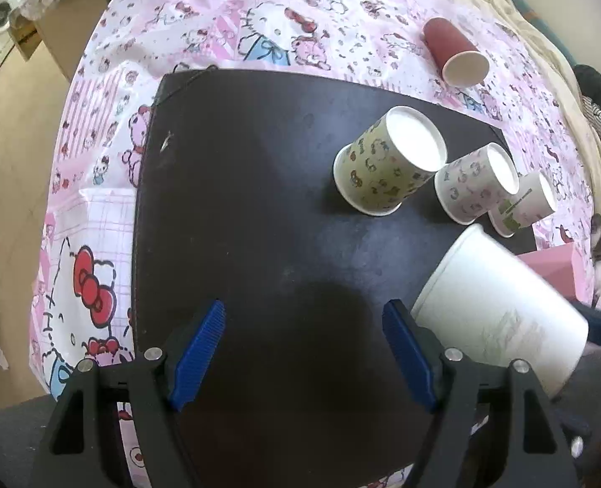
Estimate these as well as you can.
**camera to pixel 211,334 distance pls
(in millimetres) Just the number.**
97

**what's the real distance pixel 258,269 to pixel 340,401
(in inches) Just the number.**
4.8

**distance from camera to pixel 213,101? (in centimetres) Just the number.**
19.7

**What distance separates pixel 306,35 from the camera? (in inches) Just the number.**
9.5

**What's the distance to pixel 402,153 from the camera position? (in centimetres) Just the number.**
14.2

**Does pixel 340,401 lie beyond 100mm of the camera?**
yes

